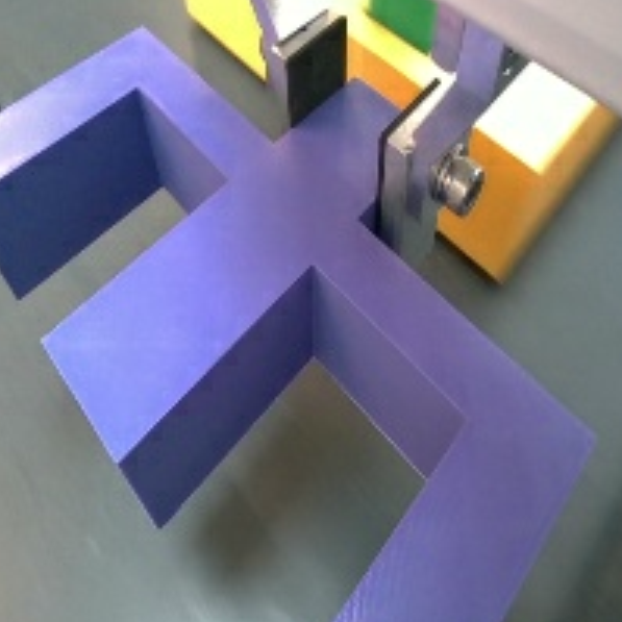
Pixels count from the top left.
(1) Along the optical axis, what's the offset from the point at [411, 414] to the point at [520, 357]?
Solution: about 8.4 centimetres
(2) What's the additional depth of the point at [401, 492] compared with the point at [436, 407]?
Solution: about 7.0 centimetres
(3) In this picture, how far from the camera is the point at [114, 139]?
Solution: about 15.7 centimetres
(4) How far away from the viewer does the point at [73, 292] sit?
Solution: about 22.3 centimetres
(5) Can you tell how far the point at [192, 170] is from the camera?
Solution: about 15.1 centimetres
